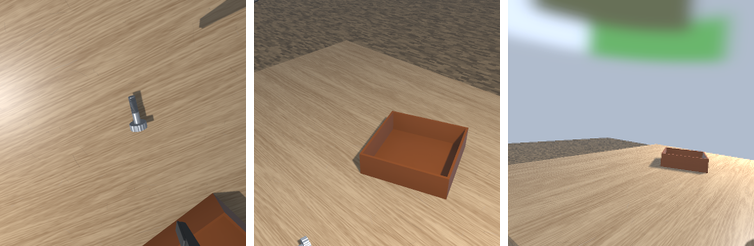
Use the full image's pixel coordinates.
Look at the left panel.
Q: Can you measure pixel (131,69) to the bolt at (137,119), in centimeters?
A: 6.8 centimeters
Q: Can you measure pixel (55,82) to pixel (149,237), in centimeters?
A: 30.4 centimeters
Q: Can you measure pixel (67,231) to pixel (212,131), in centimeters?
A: 28.6 centimeters
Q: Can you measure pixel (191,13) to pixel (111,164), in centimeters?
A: 23.6 centimeters
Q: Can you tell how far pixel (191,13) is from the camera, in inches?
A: 13.7 inches
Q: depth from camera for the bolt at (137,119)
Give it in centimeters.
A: 37.7 centimeters
